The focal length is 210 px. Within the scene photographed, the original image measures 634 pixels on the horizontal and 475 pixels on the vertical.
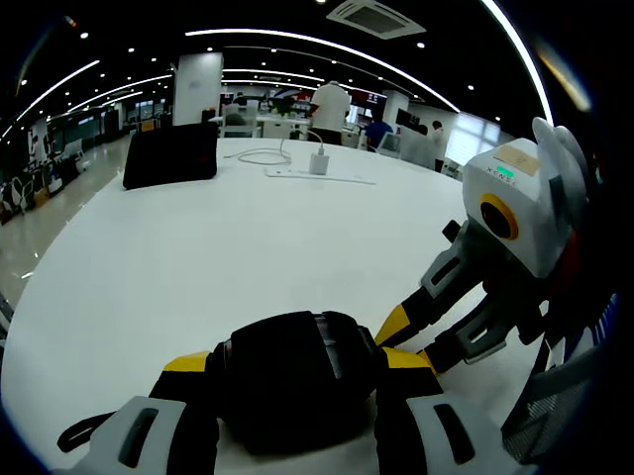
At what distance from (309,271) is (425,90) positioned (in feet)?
20.22

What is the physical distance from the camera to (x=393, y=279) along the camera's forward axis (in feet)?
0.79

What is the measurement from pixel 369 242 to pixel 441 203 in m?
0.48

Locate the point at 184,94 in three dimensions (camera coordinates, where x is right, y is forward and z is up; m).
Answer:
(-2.825, 3.251, 3.600)

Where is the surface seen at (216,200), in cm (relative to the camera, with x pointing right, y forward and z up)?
(-15.5, 33.2, 8.5)

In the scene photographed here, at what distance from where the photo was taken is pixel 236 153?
23.87 inches

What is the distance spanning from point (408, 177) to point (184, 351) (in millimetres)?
914

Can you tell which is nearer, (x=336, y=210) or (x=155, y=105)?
(x=336, y=210)

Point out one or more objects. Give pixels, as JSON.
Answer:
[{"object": "tape measure", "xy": [296, 381]}]

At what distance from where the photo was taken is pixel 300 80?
4552mm

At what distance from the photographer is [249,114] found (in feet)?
8.06

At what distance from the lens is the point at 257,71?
418.4 centimetres

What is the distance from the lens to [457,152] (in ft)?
12.86

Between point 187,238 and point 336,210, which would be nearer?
point 187,238

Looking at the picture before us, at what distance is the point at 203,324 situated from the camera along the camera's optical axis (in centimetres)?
15.6

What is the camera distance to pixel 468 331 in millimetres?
99

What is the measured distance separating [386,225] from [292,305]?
247 mm
